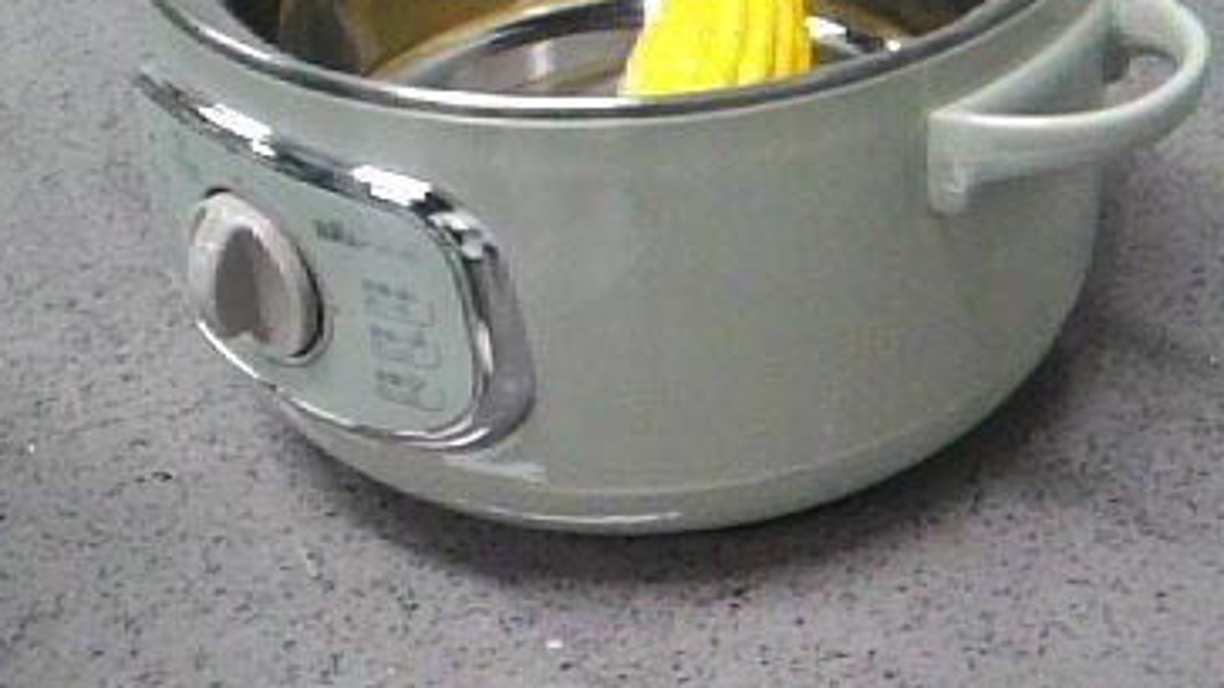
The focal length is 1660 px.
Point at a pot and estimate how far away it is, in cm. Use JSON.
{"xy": [558, 301], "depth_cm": 34.8}
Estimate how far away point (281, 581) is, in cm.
41.7
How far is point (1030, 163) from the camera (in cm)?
34.1
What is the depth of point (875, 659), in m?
0.39
